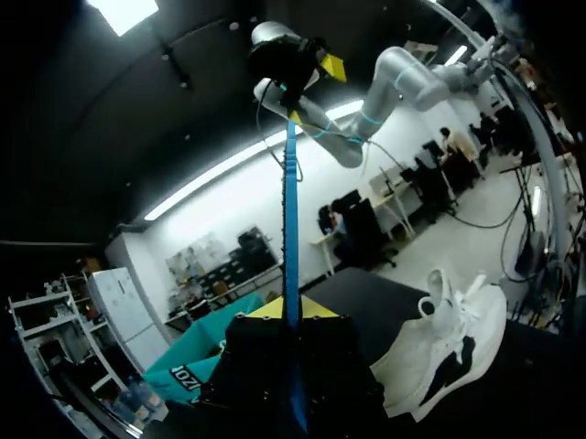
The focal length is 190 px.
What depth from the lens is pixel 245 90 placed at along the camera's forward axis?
2388 millimetres

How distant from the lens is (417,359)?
6.15 inches

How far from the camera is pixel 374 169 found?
335.7 centimetres

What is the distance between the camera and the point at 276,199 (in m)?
3.224

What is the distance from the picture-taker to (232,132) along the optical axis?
9.504 ft

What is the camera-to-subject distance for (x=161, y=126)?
2.013m

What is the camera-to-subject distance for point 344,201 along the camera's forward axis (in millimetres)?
2193

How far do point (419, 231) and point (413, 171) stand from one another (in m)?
1.119

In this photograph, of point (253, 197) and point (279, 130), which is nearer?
point (279, 130)

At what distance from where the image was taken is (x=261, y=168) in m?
3.262

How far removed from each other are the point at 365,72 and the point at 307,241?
3.847 meters

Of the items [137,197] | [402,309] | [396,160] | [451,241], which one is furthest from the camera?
[396,160]

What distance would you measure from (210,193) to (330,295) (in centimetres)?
310.7

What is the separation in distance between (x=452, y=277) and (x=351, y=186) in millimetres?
2419

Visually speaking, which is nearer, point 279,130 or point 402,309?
point 402,309

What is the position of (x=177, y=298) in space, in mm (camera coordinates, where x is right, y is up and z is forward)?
(-2149, -1371, 2920)

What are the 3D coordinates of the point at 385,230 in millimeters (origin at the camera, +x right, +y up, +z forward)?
(1692, -118, 3264)

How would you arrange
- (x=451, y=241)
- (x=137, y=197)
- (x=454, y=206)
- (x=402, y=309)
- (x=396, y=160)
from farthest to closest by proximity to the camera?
(x=396, y=160) → (x=137, y=197) → (x=454, y=206) → (x=451, y=241) → (x=402, y=309)

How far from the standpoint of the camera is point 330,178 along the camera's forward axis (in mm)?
3312

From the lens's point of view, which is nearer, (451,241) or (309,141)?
(451,241)

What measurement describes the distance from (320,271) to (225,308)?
106.00 inches

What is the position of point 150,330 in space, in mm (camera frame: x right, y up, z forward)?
(-2322, -1727, 2141)

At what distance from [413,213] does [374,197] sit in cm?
94.1
